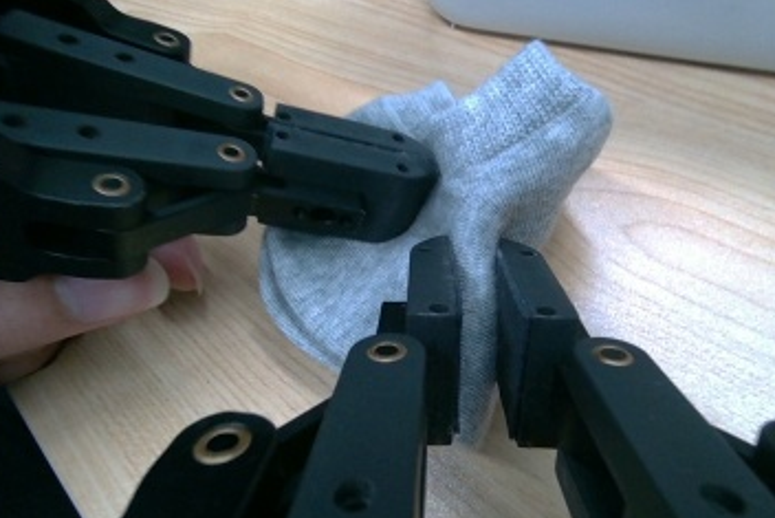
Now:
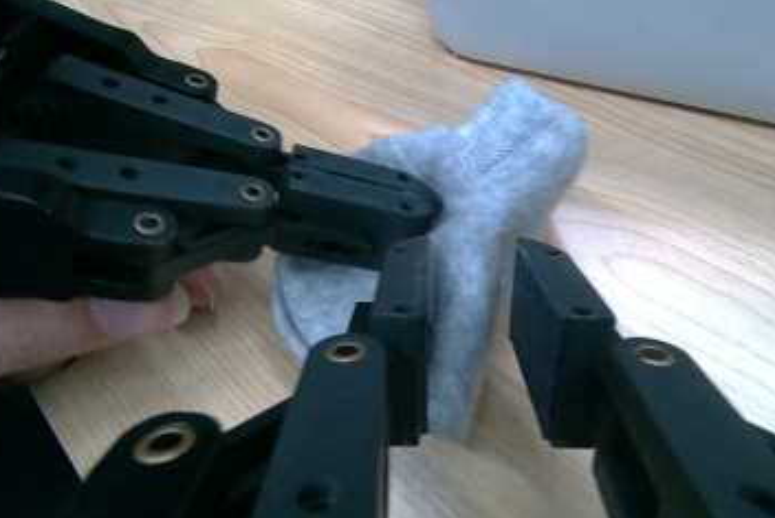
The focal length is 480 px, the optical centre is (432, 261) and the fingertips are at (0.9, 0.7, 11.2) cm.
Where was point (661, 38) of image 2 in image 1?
out of view
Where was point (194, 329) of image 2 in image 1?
[179, 317]
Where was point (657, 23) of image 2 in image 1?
out of view
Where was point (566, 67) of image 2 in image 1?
[574, 30]
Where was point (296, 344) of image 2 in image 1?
[287, 326]
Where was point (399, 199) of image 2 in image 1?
[395, 160]
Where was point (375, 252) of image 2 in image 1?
[371, 219]
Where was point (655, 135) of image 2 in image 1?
[671, 95]
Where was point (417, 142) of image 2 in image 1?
[413, 102]
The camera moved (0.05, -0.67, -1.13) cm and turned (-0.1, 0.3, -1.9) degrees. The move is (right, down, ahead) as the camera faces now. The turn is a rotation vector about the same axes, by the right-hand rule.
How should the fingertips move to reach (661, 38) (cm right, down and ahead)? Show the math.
Same point in image 1: out of view, so can't triangulate
Estimated depth ≈ 14.2 cm
Right of the camera = (x - centre x) × depth / focal length = (661 - 432) × 14.2 / 480 = 6.8 cm
Down from the camera = (y - centre y) × depth / focal length = (38 - 261) × 14.2 / 480 = -6.6 cm
Offset = (right, down, depth) - fingertips = (6.8, -6.6, 14.2) - (0.9, 0.7, 11.2) = (5.9, -7.3, 3.0) cm
Would the fingertips close on that exact spot? no
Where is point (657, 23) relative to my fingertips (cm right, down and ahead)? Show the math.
Same point in image 1: out of view, so can't triangulate
Estimated depth ≈ 13.9 cm
Right of the camera = (x - centre x) × depth / focal length = (657 - 432) × 13.9 / 480 = 6.5 cm
Down from the camera = (y - centre y) × depth / focal length = (23 - 261) × 13.9 / 480 = -6.9 cm
Offset = (right, down, depth) - fingertips = (6.5, -6.9, 13.9) - (0.9, 0.7, 11.2) = (5.6, -7.6, 2.7) cm
Would the fingertips close on that exact spot? no
